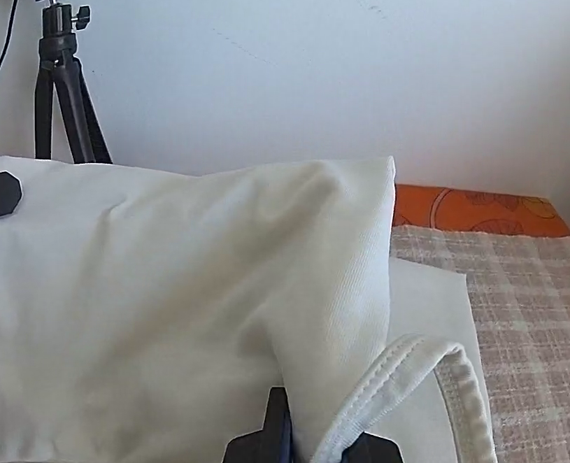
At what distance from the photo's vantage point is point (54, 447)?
0.120m

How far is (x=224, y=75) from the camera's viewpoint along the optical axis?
0.372 m

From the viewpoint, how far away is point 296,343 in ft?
0.398

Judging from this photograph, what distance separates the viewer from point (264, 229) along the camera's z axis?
0.157 m

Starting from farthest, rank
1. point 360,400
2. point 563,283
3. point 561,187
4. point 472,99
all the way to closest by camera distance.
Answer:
point 561,187
point 472,99
point 563,283
point 360,400

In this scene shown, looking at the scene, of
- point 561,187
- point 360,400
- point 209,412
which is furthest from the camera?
point 561,187

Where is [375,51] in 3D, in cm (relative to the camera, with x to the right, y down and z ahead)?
(7.7, -16.1, 35.4)

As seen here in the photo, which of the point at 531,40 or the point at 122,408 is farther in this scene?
the point at 531,40

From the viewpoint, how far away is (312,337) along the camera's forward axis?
0.121 metres

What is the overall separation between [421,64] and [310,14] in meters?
0.108

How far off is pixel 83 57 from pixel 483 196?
1.402 ft

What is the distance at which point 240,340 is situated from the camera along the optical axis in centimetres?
13.6

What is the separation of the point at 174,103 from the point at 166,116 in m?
0.016

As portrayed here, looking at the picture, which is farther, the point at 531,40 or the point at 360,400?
the point at 531,40

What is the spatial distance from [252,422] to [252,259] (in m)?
0.057

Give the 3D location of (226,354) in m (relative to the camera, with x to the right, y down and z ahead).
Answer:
(-0.019, 0.040, 0.136)

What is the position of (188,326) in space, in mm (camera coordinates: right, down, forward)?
(-34, 32, 145)

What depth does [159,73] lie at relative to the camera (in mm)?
369

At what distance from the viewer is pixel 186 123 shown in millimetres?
403

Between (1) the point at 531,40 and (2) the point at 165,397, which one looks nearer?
(2) the point at 165,397

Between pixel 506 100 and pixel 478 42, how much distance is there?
68 millimetres

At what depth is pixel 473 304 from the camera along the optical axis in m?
0.302

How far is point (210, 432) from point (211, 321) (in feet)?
0.126
